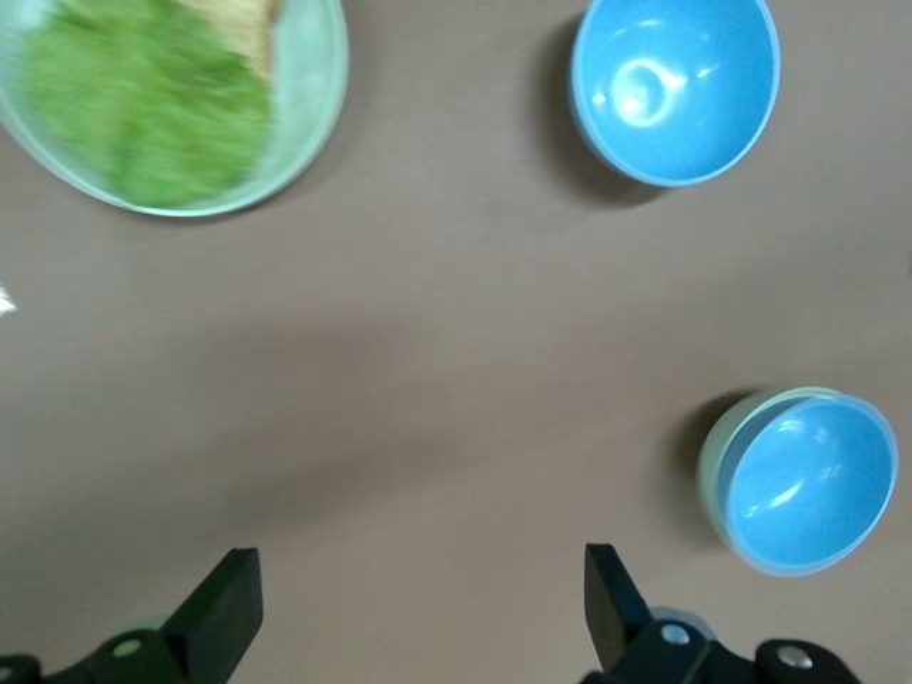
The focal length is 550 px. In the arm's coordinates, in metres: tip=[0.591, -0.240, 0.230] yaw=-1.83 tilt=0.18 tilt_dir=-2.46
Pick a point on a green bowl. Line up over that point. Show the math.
Green bowl: at (311, 34)
Where the gripper would land: (396, 372)
Offset right in the image ≈ -0.044 m
Offset up in the image ≈ 0.218 m
Image right, in the arm's axes = (cos(yaw), sin(yaw)) = (cos(-1.83), sin(-1.83)) = (-0.256, -0.967)
Image up, in the arm's axes = (-sin(yaw), cos(yaw)) = (0.967, -0.256)
Move = offset right × image right + offset up × image up = -0.044 × (-0.256, -0.967) + 0.218 × (0.967, -0.256) = (0.222, -0.013) m
New position = tip + move = (0.591, -0.240) + (0.222, -0.013) = (0.813, -0.253) m
Length of the move = √(0.222² + (-0.013)²) = 0.222 m
Lined up before moving (within 0.02 m)? 0.222 ≥ 0.02, so no
